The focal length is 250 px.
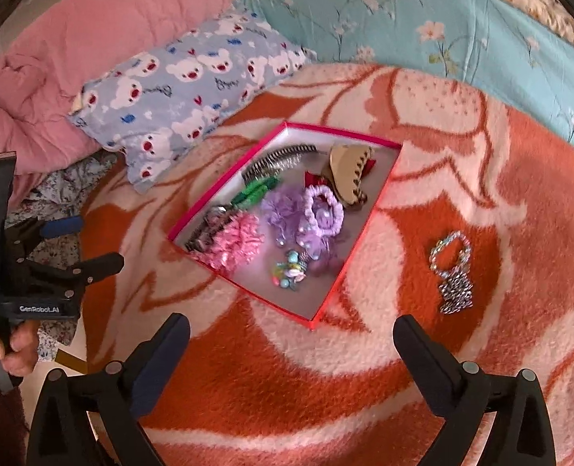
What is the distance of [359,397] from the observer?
0.558 ft

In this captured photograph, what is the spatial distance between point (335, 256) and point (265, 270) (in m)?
0.08

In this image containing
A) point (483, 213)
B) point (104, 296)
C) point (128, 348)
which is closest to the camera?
point (128, 348)

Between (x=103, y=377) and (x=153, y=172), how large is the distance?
0.46 metres

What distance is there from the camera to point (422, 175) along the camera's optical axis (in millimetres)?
308

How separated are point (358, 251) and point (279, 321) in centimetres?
11.2

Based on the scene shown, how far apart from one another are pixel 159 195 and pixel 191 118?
0.547ft

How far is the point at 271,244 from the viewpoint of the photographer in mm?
278

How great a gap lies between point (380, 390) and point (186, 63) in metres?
0.59

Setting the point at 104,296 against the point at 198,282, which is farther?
the point at 104,296

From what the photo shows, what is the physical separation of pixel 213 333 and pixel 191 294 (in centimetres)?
5.4

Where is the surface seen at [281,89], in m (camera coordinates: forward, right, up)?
(0.527, -0.013, 0.351)

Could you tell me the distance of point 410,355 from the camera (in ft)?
0.27

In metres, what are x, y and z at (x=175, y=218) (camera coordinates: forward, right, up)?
(0.339, -0.166, 0.023)

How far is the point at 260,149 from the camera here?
0.38 meters

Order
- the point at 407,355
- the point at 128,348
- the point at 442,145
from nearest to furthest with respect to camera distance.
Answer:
the point at 407,355
the point at 128,348
the point at 442,145

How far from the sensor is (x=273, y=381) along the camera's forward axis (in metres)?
0.19

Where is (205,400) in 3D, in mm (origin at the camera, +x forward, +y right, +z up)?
(182, -78, -156)

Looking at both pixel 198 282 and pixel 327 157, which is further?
pixel 327 157

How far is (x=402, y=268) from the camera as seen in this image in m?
0.24

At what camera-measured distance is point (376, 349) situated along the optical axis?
0.632 feet

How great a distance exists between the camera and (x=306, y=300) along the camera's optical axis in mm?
230

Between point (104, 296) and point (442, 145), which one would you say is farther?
point (442, 145)
